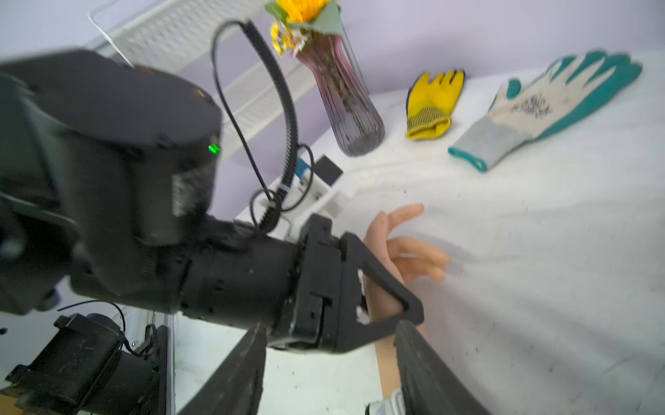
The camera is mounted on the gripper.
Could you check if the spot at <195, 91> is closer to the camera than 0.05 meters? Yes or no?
No.
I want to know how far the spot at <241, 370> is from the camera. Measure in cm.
7 centimeters.
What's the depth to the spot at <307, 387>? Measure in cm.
23 centimeters.
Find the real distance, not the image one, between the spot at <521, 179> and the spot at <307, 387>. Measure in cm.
31 centimeters.
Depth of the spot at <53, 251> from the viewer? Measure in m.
0.11 meters.
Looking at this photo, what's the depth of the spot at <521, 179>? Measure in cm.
27 centimeters.
